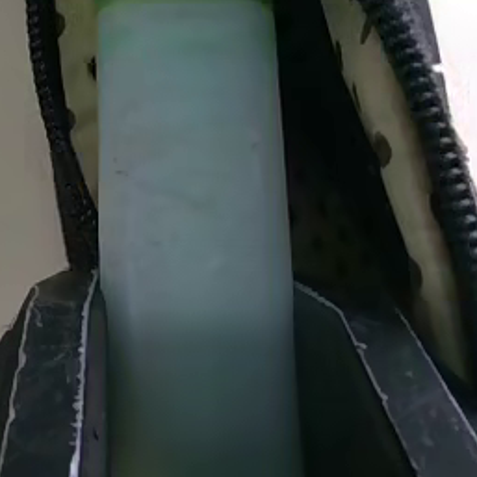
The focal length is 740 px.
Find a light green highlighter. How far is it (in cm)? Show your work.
Pixel: (190, 232)
Endpoints: (99, 212), (286, 205)
Size in the image = √((286 - 99)² + (212 - 205)²) = 187 px
True size ≈ 2.2 cm
Distance from the camera = focal length × true size / size in the image = 740 × 2.2 / 187 = 8.7 cm
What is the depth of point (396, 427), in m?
0.061
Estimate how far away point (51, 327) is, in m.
0.073
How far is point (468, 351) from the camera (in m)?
0.070
